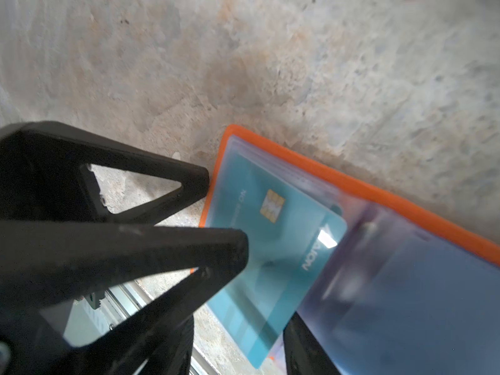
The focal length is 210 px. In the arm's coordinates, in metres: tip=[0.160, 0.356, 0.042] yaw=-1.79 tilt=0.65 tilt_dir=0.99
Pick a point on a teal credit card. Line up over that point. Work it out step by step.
Teal credit card: pixel (294, 229)
Going straight down, the gripper lands at: (244, 309)
Gap right in the picture ≈ 0.022 m
Gap up in the picture ≈ 0.044 m
Picture right, in the arm's axes = (cos(yaw), sin(yaw)) = (cos(-1.79), sin(-1.79)) = (-0.217, -0.976)
Picture up, in the arm's axes = (-sin(yaw), cos(yaw)) = (0.976, -0.217)
Move = gap right · picture right + gap up · picture up = 0.022 · (-0.217, -0.976) + 0.044 · (0.976, -0.217) = (0.038, -0.031) m
New position = tip + move = (0.160, 0.356) + (0.038, -0.031) = (0.198, 0.325) m
Distance to move = √(0.038² + (-0.031)²) = 0.049 m
Lined up already (within 0.02 m)? 0.049 ≥ 0.02, so no
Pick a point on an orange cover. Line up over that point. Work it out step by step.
Orange cover: pixel (444, 228)
Going straight down, the gripper lands at: (244, 309)
Gap right in the picture ≈ 0.065 m
Gap up in the picture ≈ 0.048 m
Picture right, in the arm's axes = (cos(yaw), sin(yaw)) = (cos(-1.79), sin(-1.79)) = (-0.217, -0.976)
Picture up, in the arm's axes = (-sin(yaw), cos(yaw)) = (0.976, -0.217)
Move = gap right · picture right + gap up · picture up = 0.065 · (-0.217, -0.976) + 0.048 · (0.976, -0.217) = (0.033, -0.074) m
New position = tip + move = (0.160, 0.356) + (0.033, -0.074) = (0.193, 0.282) m
Distance to move = √(0.033² + (-0.074)²) = 0.081 m
Lined up already (within 0.02 m)? 0.081 ≥ 0.02, so no
